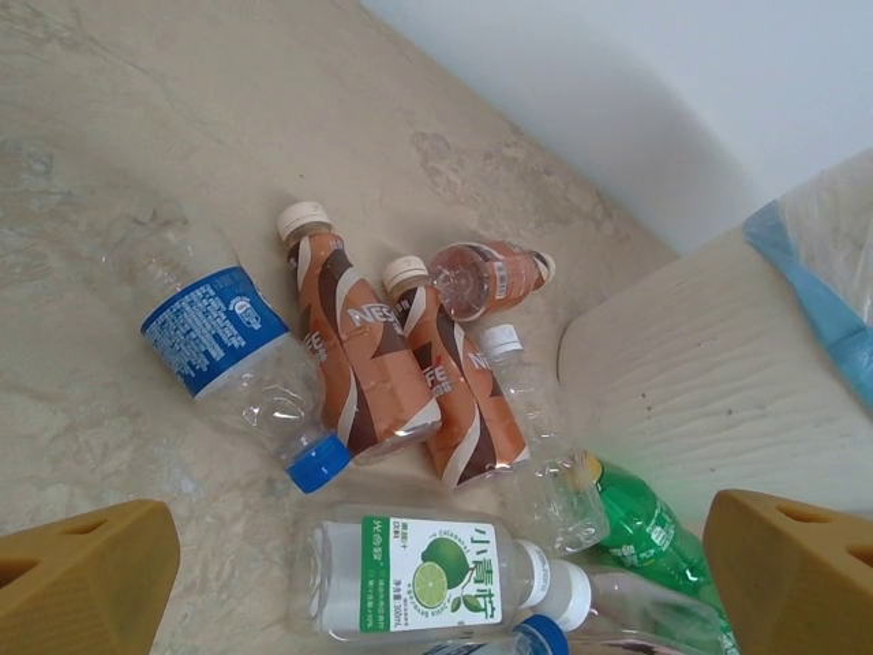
1. How far forward along the tool axis does the lime-label bottle at x=424, y=575 sit relative to the gripper's fingertips in centimeters? Tell me briefly.
About 12.1 cm along the axis.
2. Operator question: how far should I jog the arm left/right and up/down to center on the lime-label bottle at x=424, y=575 in centimeters? Tell me briefly.
I'd say 0.5 cm to the left and 16.6 cm down.
